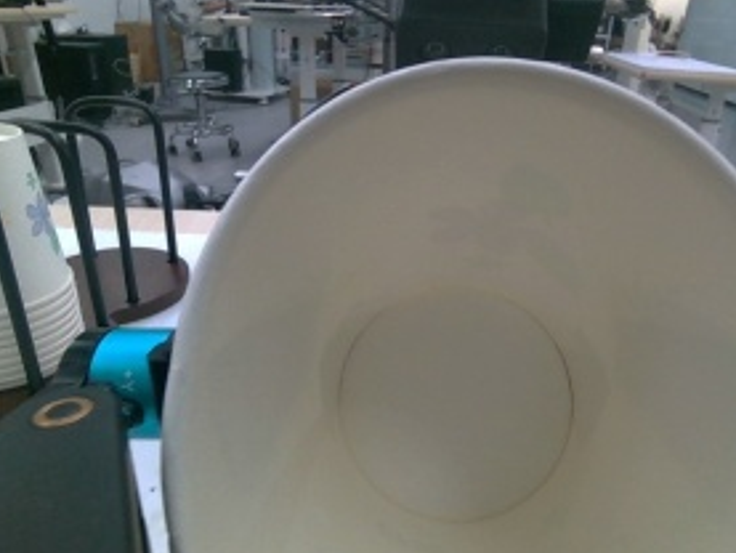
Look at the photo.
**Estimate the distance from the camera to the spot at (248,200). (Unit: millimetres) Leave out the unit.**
74

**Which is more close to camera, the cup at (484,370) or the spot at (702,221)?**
spot at (702,221)

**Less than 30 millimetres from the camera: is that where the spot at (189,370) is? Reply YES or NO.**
NO

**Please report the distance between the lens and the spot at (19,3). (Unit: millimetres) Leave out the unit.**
2491

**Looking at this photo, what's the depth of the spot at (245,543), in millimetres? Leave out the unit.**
76

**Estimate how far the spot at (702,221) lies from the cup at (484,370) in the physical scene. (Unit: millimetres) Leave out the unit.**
47

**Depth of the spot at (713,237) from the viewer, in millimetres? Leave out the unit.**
73

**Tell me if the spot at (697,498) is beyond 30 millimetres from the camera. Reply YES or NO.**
YES

